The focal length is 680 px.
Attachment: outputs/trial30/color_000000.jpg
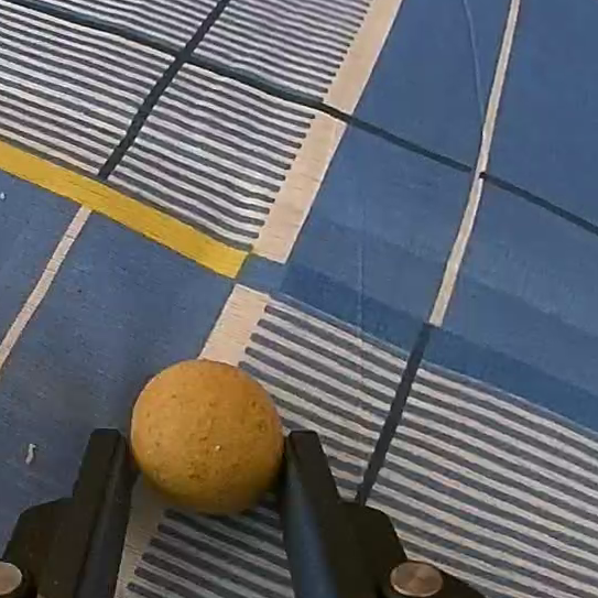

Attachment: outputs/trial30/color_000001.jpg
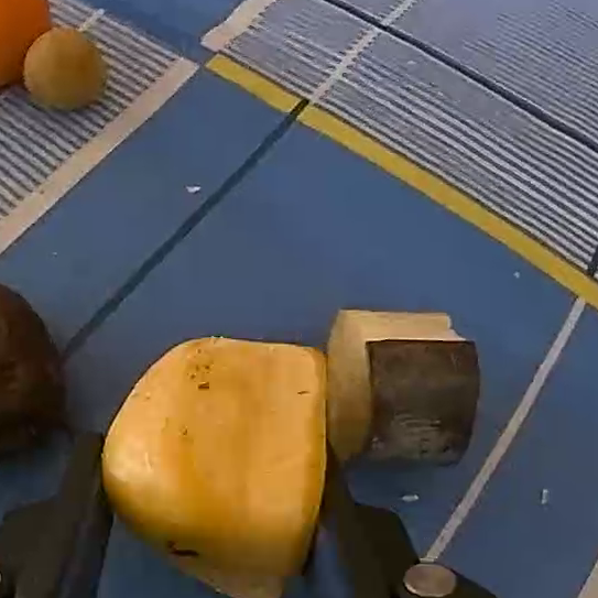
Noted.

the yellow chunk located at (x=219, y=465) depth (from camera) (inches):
4.0
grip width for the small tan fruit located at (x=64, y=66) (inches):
1.0
